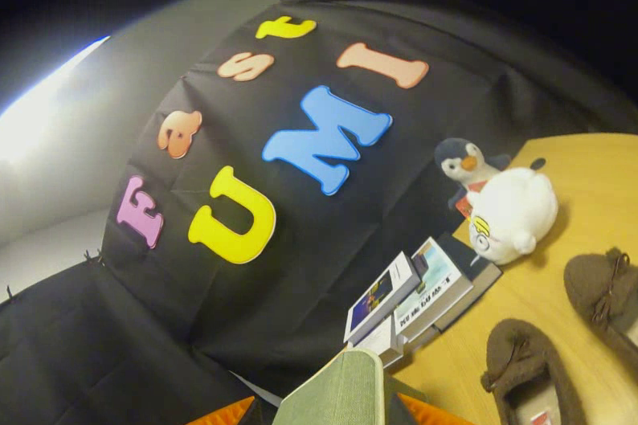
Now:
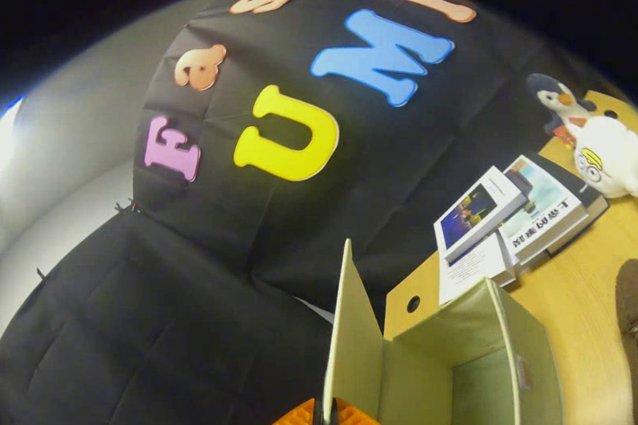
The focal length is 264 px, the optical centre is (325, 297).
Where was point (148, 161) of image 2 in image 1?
[119, 219]
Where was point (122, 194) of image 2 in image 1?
[93, 242]
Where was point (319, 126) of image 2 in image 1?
[260, 213]
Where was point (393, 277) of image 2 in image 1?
[313, 360]
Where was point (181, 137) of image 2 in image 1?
[150, 203]
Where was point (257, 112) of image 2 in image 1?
[213, 191]
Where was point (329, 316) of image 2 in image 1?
[259, 390]
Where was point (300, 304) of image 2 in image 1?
[234, 378]
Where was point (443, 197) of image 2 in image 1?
[361, 285]
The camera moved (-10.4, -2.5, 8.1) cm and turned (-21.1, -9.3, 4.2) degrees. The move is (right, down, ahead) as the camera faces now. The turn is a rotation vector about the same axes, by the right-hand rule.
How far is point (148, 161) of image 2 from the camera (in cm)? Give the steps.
Match in image 1: (119, 219)
Lens distortion: too large to triangulate
Estimated depth ≈ 75.2 cm
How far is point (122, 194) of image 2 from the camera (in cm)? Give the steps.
Match in image 1: (93, 242)
Lens distortion: too large to triangulate
Estimated depth ≈ 91.9 cm
